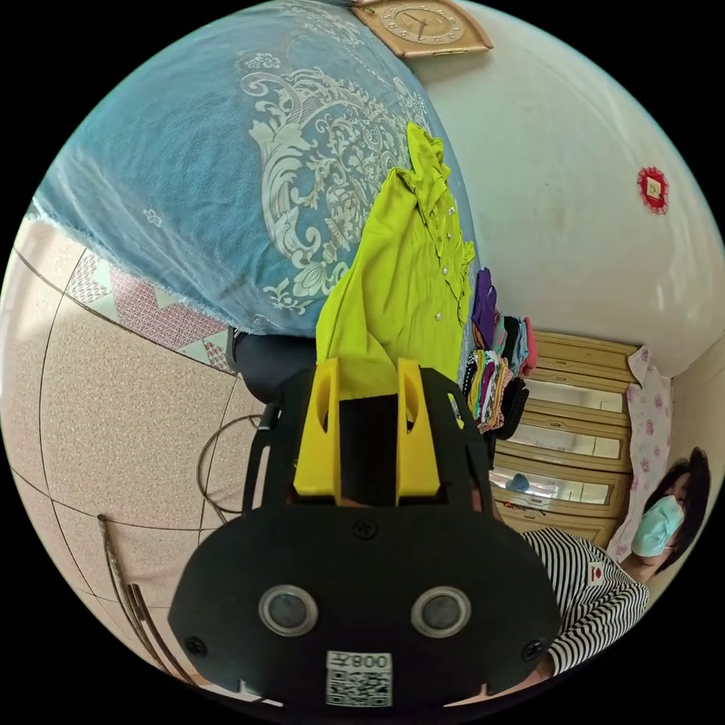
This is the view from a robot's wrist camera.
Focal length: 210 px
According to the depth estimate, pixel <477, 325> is 113.6 cm from the camera.
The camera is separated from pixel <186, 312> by 53.8 cm.
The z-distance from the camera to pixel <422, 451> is 7.2 cm.
